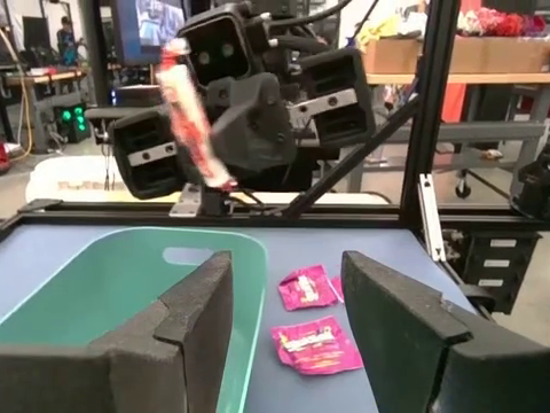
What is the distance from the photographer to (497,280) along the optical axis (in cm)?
72.5

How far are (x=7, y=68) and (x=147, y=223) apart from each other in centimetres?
404.4

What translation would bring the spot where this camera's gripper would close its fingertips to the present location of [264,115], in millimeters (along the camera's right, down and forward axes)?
(-11, -78, 127)

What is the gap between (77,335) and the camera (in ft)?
1.12

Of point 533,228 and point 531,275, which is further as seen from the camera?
point 531,275

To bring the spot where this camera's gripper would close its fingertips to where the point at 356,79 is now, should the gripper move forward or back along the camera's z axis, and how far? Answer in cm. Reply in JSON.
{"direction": "forward", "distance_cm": 13.1}

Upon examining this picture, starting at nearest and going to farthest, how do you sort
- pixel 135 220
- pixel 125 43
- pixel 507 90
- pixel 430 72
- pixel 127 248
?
pixel 127 248
pixel 430 72
pixel 135 220
pixel 125 43
pixel 507 90

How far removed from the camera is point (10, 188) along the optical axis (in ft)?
10.38

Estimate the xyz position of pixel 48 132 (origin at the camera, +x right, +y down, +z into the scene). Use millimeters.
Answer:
(-2589, -846, 4089)

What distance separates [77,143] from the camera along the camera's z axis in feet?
14.15

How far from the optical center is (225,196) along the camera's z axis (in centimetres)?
70.6

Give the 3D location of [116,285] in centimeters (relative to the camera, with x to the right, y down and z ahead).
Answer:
(-17.6, 8.7, 40.1)

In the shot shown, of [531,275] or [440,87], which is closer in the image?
[440,87]

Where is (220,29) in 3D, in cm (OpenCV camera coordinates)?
(-3.7, -12.0, 25.1)

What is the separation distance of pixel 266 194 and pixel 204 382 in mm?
750

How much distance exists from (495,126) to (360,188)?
0.93 meters

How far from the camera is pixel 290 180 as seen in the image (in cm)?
103.3

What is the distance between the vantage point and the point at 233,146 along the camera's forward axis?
19.5cm

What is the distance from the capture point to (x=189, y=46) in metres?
0.26

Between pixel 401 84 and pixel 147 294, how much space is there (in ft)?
7.20

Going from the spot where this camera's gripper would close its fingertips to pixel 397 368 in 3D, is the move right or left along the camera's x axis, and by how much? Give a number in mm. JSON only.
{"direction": "right", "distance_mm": 21}

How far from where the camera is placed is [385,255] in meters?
0.61

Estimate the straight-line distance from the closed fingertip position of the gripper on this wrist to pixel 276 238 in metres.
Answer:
0.55

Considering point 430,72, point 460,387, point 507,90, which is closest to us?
point 460,387

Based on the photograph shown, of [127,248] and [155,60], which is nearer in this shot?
[127,248]

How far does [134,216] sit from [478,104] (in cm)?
272.7

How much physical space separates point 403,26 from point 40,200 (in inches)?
84.73
